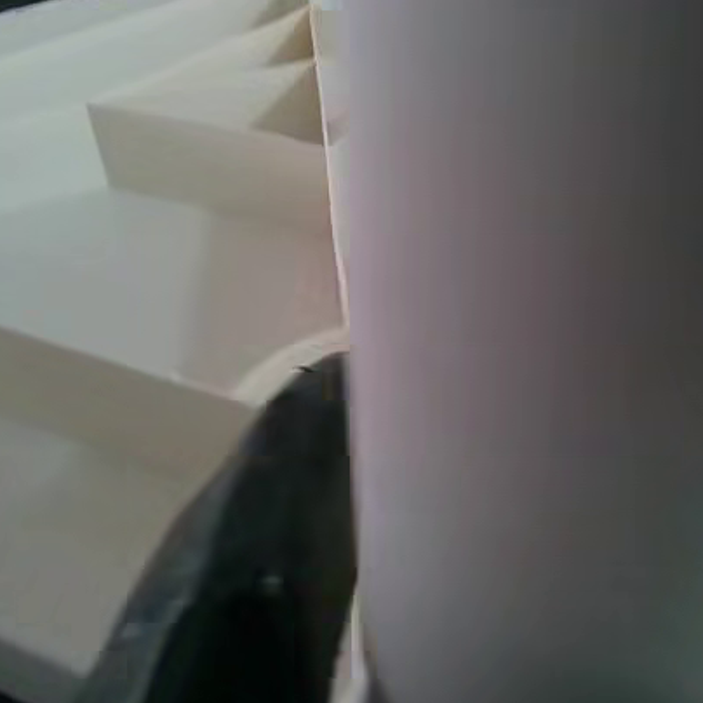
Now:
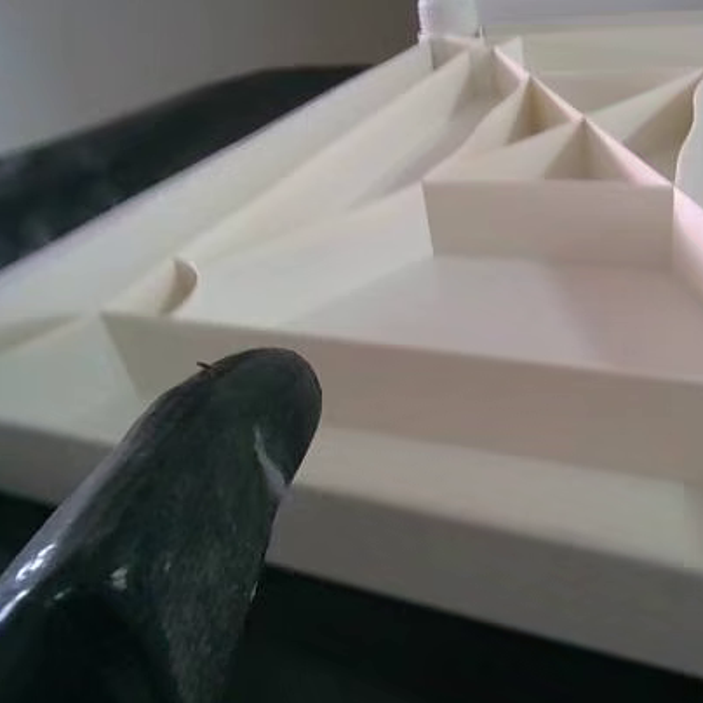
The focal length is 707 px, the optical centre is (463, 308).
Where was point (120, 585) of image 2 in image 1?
on the gripper
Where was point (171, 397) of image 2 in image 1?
on the gripper
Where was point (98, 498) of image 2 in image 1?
on the gripper
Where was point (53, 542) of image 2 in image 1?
on the gripper
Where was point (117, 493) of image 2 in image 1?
on the gripper
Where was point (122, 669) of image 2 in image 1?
on the gripper
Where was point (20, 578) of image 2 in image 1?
on the gripper
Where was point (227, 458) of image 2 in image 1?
on the gripper
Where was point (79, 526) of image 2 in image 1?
on the gripper
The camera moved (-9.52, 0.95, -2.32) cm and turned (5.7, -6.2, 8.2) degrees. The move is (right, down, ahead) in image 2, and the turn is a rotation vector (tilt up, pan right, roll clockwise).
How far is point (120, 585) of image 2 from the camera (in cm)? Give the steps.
In image 1: it moves with the camera, so can't triangulate
Depth ~ 5.9 cm
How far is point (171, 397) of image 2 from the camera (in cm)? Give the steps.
In image 1: it moves with the camera, so can't triangulate
Depth ~ 8.0 cm
